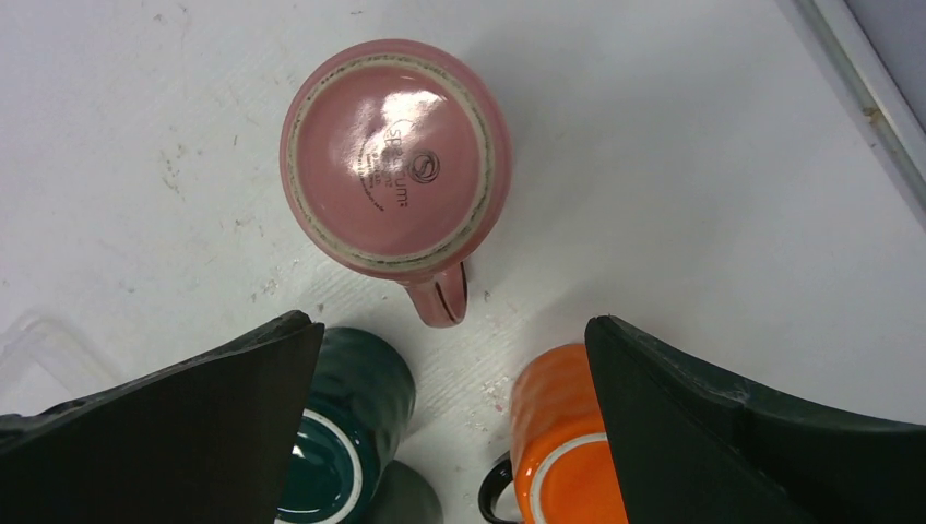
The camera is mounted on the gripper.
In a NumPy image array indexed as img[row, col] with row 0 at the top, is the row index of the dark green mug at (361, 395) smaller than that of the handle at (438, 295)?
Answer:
No
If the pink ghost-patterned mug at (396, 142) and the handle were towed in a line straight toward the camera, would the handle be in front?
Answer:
No
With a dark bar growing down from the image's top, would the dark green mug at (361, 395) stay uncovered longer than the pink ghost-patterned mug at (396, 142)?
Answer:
Yes
